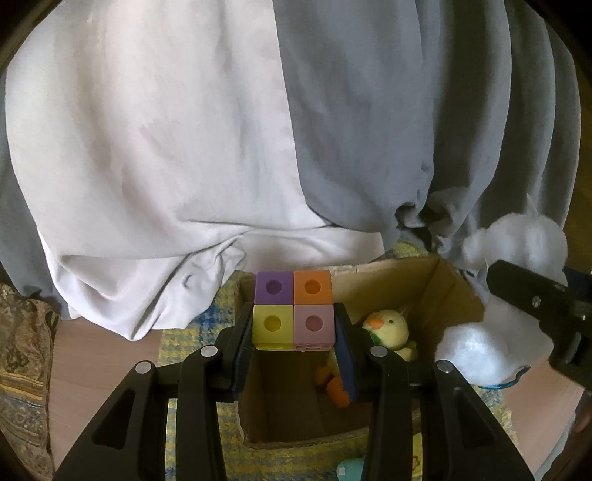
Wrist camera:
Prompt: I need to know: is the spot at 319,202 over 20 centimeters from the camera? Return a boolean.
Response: true

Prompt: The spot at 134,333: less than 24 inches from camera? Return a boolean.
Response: true

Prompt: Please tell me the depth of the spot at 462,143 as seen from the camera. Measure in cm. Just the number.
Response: 24.7

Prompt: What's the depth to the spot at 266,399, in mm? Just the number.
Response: 243

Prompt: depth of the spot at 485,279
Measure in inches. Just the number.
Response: 13.9

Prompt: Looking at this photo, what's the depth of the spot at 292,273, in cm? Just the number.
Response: 12.0

